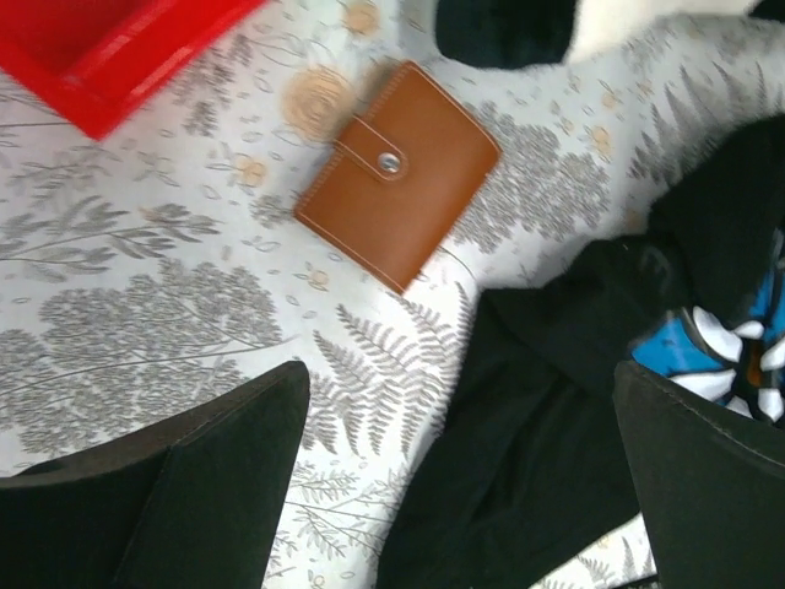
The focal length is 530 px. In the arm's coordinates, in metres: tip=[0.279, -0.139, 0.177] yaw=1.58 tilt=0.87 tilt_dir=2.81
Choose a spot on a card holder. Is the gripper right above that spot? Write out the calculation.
Card holder: pixel (395, 174)
Where the gripper would land: (361, 312)
Gap right in the picture: about 0.014 m
Gap up in the picture: about 0.075 m
Picture right, in the arm's axes = (cos(yaw), sin(yaw)) = (cos(1.58), sin(1.58)) = (-0.009, 1.000)
Picture up, in the arm's axes = (-sin(yaw), cos(yaw)) = (-1.000, -0.009)
Move = gap right * picture right + gap up * picture up = 0.014 * (-0.009, 1.000) + 0.075 * (-1.000, -0.009) = (-0.075, 0.013) m
Target = tip + move = (0.279, -0.139) + (-0.075, 0.013) = (0.204, -0.126) m
Length of the move = sqrt((-0.075)^2 + 0.013^2) = 0.076 m
Lined up (within 0.02 m)? 0.076 >= 0.02, so no
